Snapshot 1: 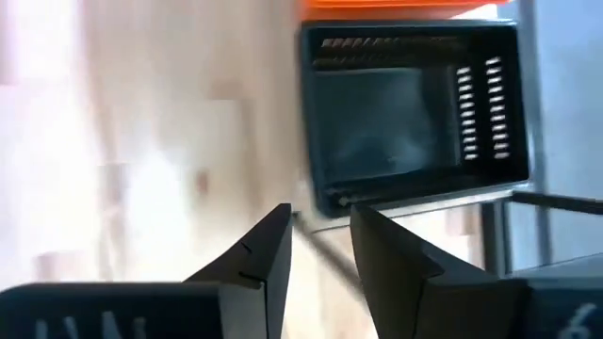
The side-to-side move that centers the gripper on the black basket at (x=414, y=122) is 92 mm to the right.
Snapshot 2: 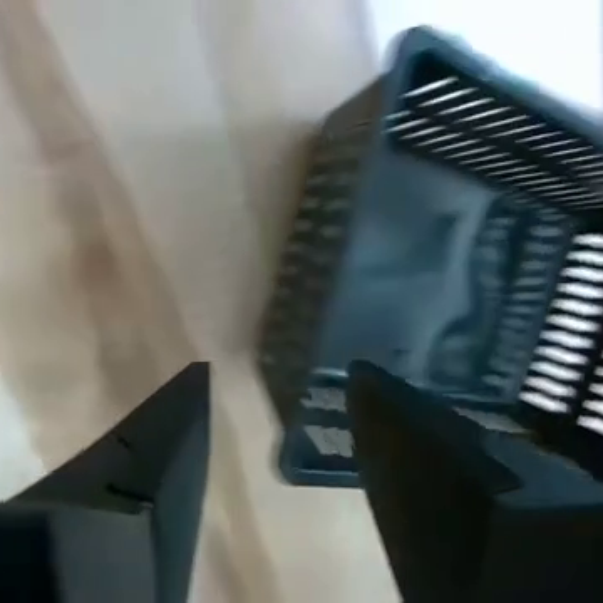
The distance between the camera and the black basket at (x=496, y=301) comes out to 216 mm.
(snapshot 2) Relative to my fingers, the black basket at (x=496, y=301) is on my right.
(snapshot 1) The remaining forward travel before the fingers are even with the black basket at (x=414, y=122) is 171 mm.
